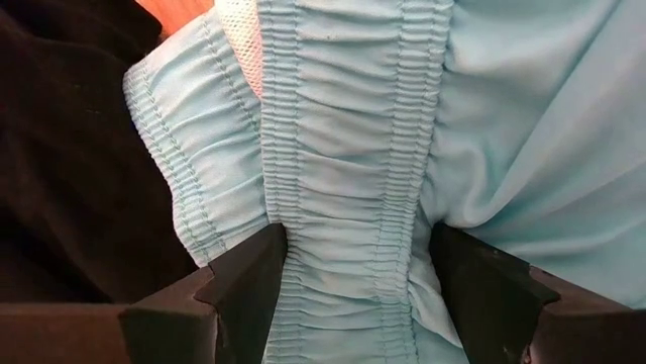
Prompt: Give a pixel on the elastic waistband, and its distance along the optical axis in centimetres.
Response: (x=343, y=264), 9.9 centimeters

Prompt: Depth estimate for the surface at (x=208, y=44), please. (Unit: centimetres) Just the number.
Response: 9.8

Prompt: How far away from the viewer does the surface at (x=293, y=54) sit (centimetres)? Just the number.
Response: 8.8

